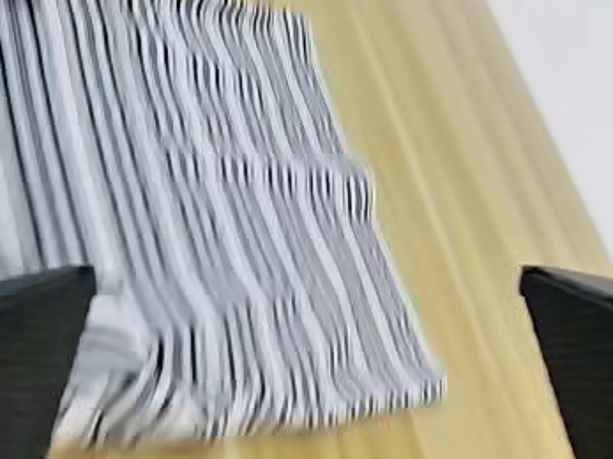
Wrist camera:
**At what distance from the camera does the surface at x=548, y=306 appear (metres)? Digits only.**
0.093

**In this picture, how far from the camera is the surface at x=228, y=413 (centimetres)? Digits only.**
24.4

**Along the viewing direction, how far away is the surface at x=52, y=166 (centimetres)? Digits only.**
23.3

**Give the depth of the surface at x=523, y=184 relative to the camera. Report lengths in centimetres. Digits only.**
75.4

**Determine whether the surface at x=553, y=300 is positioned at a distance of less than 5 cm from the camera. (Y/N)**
N.

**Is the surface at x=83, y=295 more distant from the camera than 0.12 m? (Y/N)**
N.

